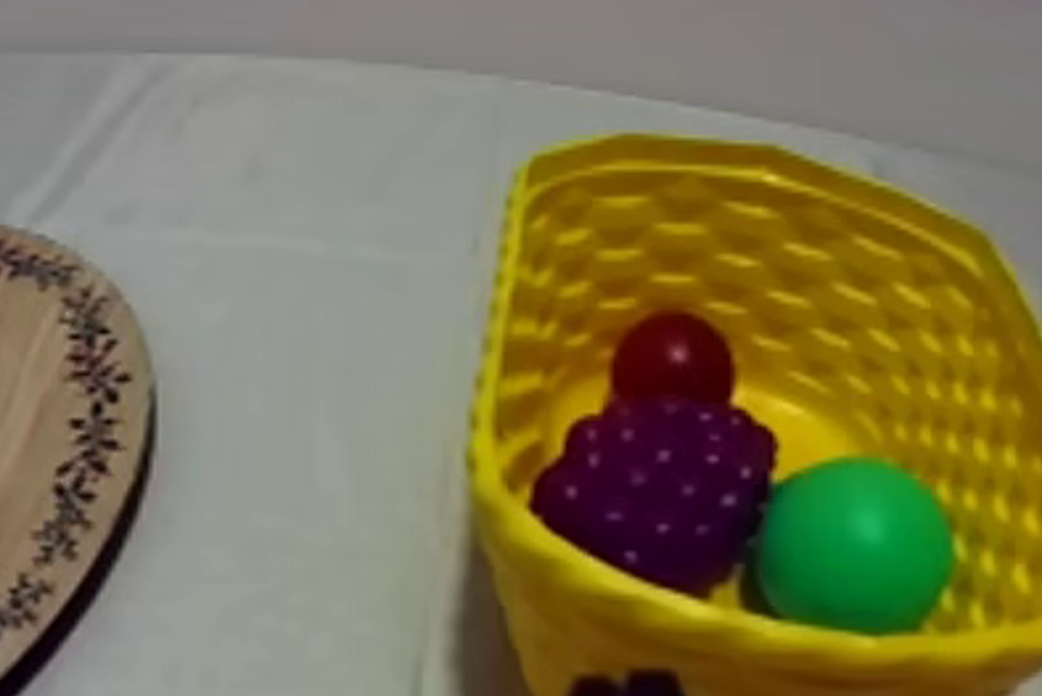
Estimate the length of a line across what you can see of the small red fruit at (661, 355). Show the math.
Physical size ≈ 4.3 cm
Edge pixels: (618, 353), (731, 360)
Size in pixels = √((731 − 618)² + (360 − 353)²) = 113 px
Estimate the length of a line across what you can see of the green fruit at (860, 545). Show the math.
Physical size ≈ 6.2 cm
Edge pixels: (760, 545), (950, 545)
Size in pixels = 950 − 760 = 190 px
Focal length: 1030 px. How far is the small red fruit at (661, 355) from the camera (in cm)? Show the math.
Depth = focal length × physical size ÷ size in pixels = 1030 × 4.3 ÷ 113 = 39.2 cm
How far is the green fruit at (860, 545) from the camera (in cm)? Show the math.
Depth = focal length × physical size ÷ size in pixels = 1030 × 6.2 ÷ 190 = 33.6 cm
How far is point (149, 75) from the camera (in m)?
0.54
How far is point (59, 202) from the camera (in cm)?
43.9
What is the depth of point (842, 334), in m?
0.41
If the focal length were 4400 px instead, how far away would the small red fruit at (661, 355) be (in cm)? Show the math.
Depth = focal length × physical size ÷ size in pixels = 4400 × 4.3 ÷ 113 = 167.4 cm
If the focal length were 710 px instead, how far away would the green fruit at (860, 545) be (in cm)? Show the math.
Depth = focal length × physical size ÷ size in pixels = 710 × 6.2 ÷ 190 = 23.2 cm
